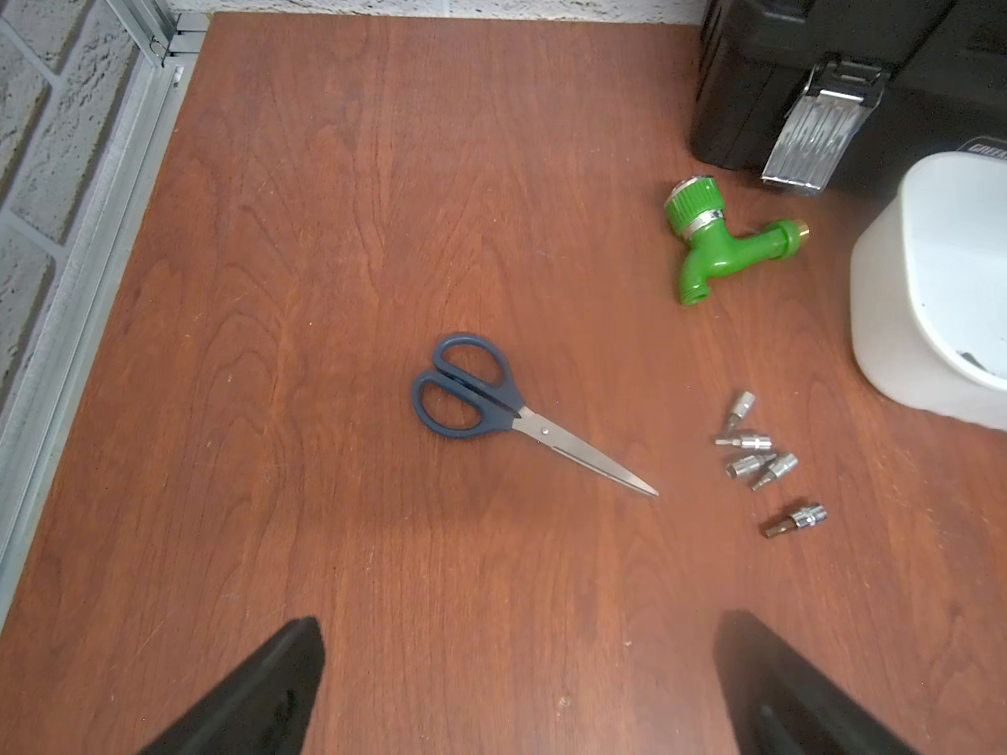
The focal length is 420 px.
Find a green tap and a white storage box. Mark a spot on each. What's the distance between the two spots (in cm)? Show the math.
Green tap: pixel (719, 255), depth ~ 30.2 cm
White storage box: pixel (979, 344), depth ~ 30.6 cm
Gap in the image plane ~ 19.9 cm
Depth gap = 30.6 - 30.2 = 0.4 cm
Distance = sqrt(gap in the image plane**2 + depth gap**2) = sqrt(19.9**2 + 0.4**2) = 19.9 cm
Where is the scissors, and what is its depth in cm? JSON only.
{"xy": [501, 404], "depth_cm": 27.7}
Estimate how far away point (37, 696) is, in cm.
22.3
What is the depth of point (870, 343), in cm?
28.6
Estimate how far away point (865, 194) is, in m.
0.35
